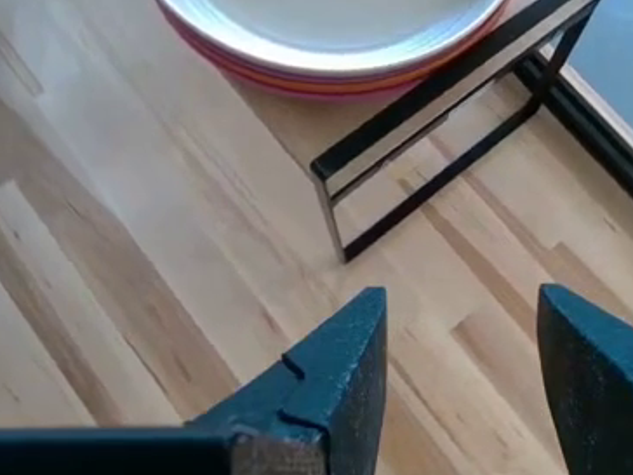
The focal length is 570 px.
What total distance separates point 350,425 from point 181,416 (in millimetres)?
367

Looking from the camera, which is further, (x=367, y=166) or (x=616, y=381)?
(x=367, y=166)

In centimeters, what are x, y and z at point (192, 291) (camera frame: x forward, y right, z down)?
(43.0, -8.6, 3.8)

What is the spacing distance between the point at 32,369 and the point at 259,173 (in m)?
0.205

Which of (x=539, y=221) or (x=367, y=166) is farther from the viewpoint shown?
(x=539, y=221)

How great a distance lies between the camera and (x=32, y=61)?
1.593 ft

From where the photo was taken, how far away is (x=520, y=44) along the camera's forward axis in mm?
276

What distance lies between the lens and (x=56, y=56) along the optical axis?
0.485 meters

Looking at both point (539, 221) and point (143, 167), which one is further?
point (143, 167)

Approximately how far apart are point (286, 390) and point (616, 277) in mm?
412

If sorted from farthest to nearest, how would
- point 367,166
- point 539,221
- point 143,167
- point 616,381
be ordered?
point 143,167
point 539,221
point 367,166
point 616,381

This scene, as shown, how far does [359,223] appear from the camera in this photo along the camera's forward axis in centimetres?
43.3

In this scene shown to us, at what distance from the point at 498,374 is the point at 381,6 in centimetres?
26.6

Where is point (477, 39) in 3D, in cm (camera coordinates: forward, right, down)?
(26.5, 7.9, -9.8)

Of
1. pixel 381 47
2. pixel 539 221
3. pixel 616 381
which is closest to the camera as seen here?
pixel 616 381

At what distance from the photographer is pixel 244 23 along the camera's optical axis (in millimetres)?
268

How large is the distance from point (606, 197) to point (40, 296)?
429mm

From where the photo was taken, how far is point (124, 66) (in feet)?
1.572

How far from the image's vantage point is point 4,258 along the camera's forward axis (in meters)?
0.446

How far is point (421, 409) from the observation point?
396mm

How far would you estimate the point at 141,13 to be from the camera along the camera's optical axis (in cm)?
49.1

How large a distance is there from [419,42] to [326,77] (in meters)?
0.049

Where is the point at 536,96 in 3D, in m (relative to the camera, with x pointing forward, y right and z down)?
(0.432, 0.178, -0.114)
